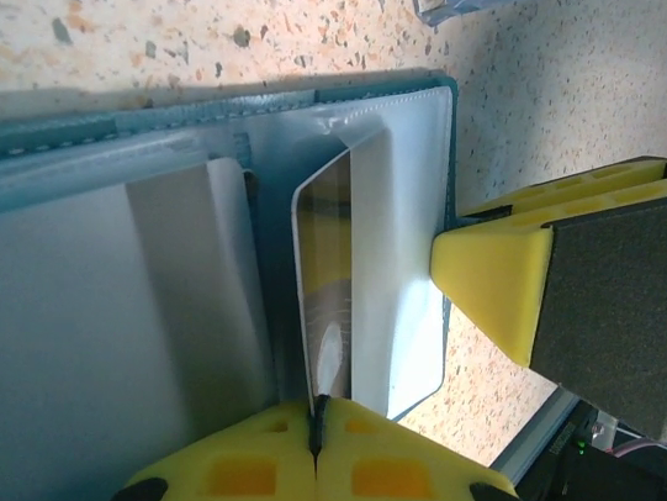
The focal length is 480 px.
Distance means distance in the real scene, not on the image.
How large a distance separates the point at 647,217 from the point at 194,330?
0.092m

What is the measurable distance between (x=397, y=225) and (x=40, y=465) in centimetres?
9.0

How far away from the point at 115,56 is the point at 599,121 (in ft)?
0.897

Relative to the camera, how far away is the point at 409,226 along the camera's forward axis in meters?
0.128

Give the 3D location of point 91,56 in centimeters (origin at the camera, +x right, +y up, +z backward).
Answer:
(-3.4, 2.7, -6.6)

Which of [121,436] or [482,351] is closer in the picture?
[121,436]

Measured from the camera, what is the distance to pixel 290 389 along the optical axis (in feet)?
0.327

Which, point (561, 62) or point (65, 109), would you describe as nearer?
point (65, 109)

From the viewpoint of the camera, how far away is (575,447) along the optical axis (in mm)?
359

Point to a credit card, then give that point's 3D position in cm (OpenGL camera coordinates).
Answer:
(342, 290), at (0.2, -0.9, -10.8)

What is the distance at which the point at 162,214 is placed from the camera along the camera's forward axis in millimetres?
71

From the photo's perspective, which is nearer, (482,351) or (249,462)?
(249,462)

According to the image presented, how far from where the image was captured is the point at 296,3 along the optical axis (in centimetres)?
9.2

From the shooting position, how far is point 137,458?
0.077 m

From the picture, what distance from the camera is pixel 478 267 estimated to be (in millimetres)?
126

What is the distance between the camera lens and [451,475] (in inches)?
2.52

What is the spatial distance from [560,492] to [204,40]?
38.2cm

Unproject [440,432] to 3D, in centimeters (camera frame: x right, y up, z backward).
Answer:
(4.3, -7.3, -19.4)
